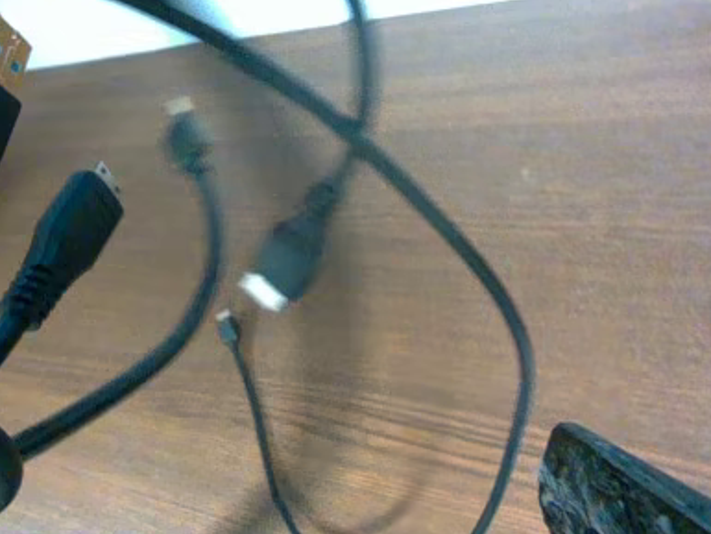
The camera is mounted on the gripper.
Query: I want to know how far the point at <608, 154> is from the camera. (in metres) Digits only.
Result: 0.467
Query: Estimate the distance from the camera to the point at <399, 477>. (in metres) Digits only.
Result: 0.404
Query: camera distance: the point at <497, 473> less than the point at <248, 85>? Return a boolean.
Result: True
